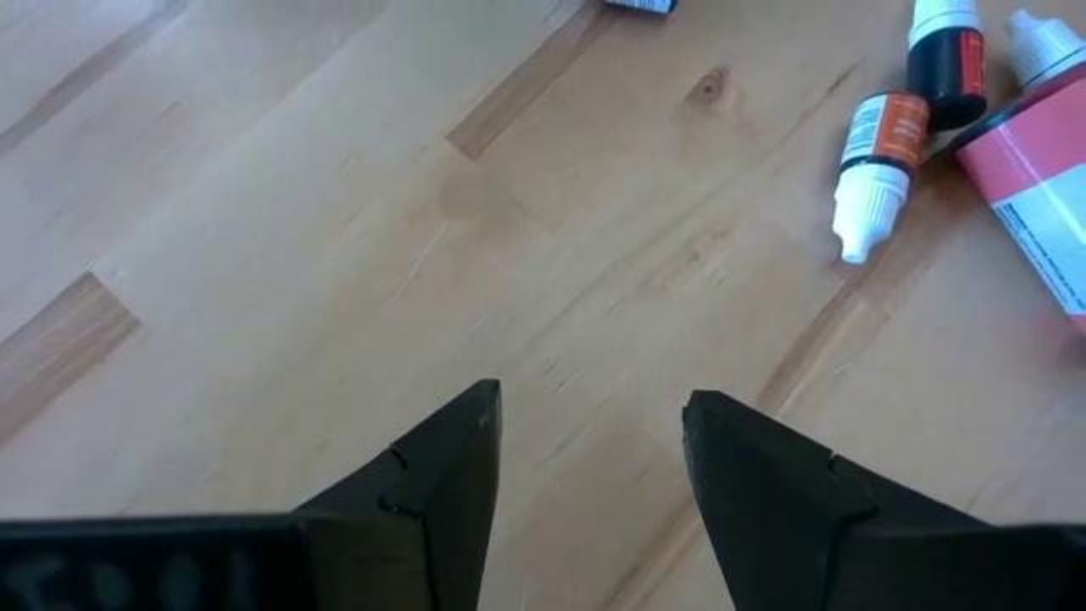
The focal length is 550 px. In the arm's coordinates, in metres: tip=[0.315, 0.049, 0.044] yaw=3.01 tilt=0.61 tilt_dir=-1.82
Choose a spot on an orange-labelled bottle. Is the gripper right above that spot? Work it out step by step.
Orange-labelled bottle: pixel (879, 156)
Spot straight below the gripper: (572, 420)
Error right in the picture: about 0.082 m
Error up in the picture: about 0.068 m
Picture right, in the arm's axes = (cos(yaw), sin(yaw)) = (cos(3.01), sin(3.01)) = (-0.991, 0.131)
Picture up, in the arm's axes = (-sin(yaw), cos(yaw)) = (-0.131, -0.991)
Move = error right * picture right + error up * picture up = 0.082 * (-0.991, 0.131) + 0.068 * (-0.131, -0.991) = (-0.090, -0.057) m
Goal = tip + move = (0.315, 0.049) + (-0.090, -0.057) = (0.225, -0.008) m
Length of the move = sqrt((-0.090)^2 + (-0.057)^2) = 0.107 m
Lined up (within 0.02 m)? 0.107 >= 0.02, so no
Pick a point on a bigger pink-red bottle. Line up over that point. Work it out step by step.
Bigger pink-red bottle: pixel (1037, 170)
Spot straight below the gripper: (572, 420)
Error right in the picture: about 0.117 m
Error up in the picture: about 0.062 m
Picture right, in the arm's axes = (cos(yaw), sin(yaw)) = (cos(3.01), sin(3.01)) = (-0.991, 0.131)
Picture up, in the arm's axes = (-sin(yaw), cos(yaw)) = (-0.131, -0.991)
Move = error right * picture right + error up * picture up = 0.117 * (-0.991, 0.131) + 0.062 * (-0.131, -0.991) = (-0.124, -0.046) m
Goal = tip + move = (0.315, 0.049) + (-0.124, -0.046) = (0.191, 0.003) m
Length of the move = sqrt((-0.124)^2 + (-0.046)^2) = 0.132 m
Lined up before moving (within 0.02 m)? 0.132 >= 0.02, so no
